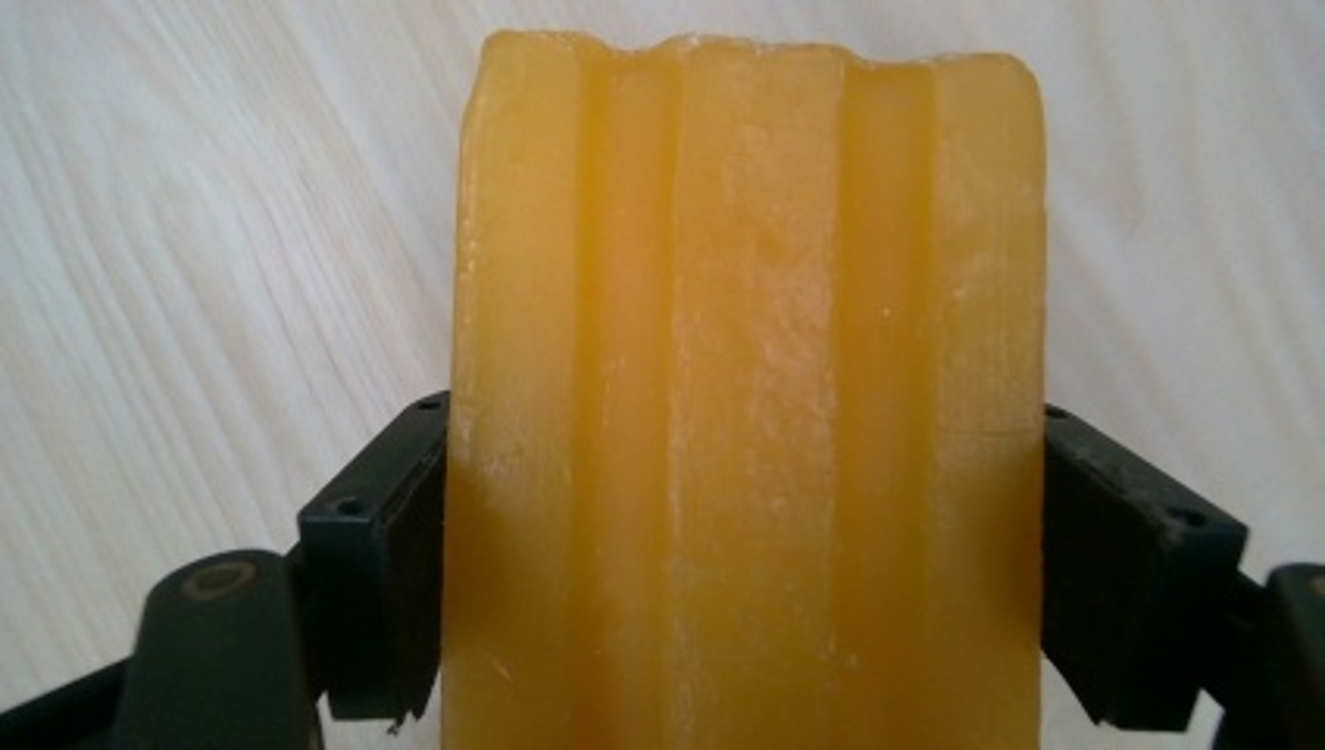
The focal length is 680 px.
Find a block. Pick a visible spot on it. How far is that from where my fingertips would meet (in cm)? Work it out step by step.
Where the fingertips would meet: pixel (715, 414), depth ~ 11.2 cm
Block: pixel (751, 410), depth ~ 7.4 cm
Ahead = object depth - fingertip depth = 7.4 - 11.2 = -3.8 cm
Right of the fingertips ~ 0.1 cm
Down from the fingertips ~ -0.3 cm
Straight-line distance = sqrt(ahead**2 + right**2 + down**2) = sqrt((-3.8)**2 + 0.1**2 + (-0.3)**2) = 3.8 cm
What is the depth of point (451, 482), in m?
0.075
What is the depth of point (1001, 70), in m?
0.078
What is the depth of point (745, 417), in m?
0.074
